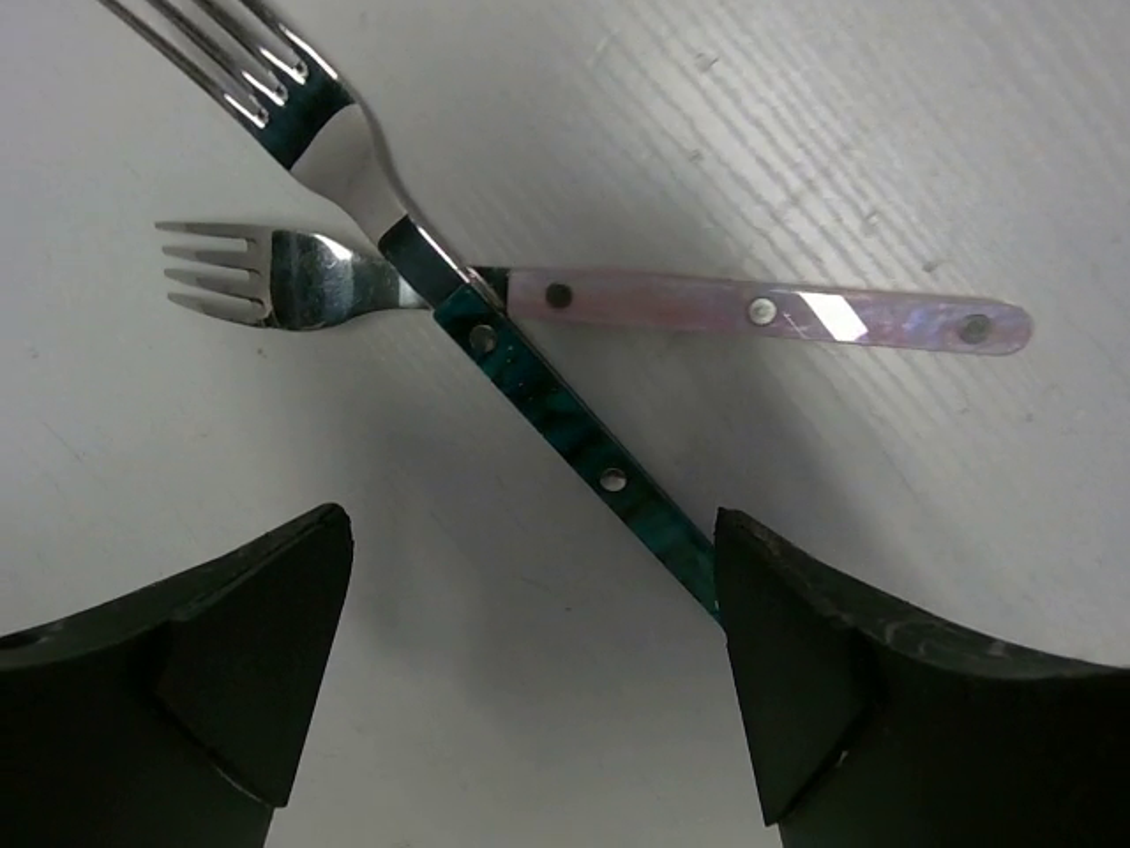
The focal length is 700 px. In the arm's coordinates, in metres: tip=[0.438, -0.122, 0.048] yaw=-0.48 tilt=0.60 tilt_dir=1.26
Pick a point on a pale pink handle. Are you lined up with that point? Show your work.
Pale pink handle: at (761, 311)
Where the gripper would land, going straight down: (548, 454)
Error right in the picture: about 0.052 m
Error up in the picture: about 0.039 m
Picture right, in the arm's axes = (cos(yaw), sin(yaw)) = (cos(-0.48), sin(-0.48)) = (0.887, -0.462)
Picture up, in the arm's axes = (-sin(yaw), cos(yaw)) = (0.462, 0.887)
Move = error right * picture right + error up * picture up = 0.052 * (0.887, -0.462) + 0.039 * (0.462, 0.887) = (0.064, 0.011) m
New position = tip + move = (0.438, -0.122) + (0.064, 0.011) = (0.502, -0.111) m
Distance to move = sqrt(0.064^2 + 0.011^2) = 0.065 m
Lined up (within 0.02 m)? 0.065 >= 0.02, so no
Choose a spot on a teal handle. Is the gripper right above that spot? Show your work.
Teal handle: at (565, 414)
Where the gripper would land, going straight down: (548, 454)
Error right in the picture: about 0.006 m
Error up in the picture: about 0.014 m
Picture right, in the arm's axes = (cos(yaw), sin(yaw)) = (cos(-0.48), sin(-0.48)) = (0.887, -0.462)
Picture up, in the arm's axes = (-sin(yaw), cos(yaw)) = (0.462, 0.887)
Move = error right * picture right + error up * picture up = 0.006 * (0.887, -0.462) + 0.014 * (0.462, 0.887) = (0.012, 0.010) m
New position = tip + move = (0.438, -0.122) + (0.012, 0.010) = (0.450, -0.112) m
Distance to move = sqrt(0.012^2 + 0.010^2) = 0.016 m
Lined up (within 0.02 m)? 0.016 < 0.02, so yes
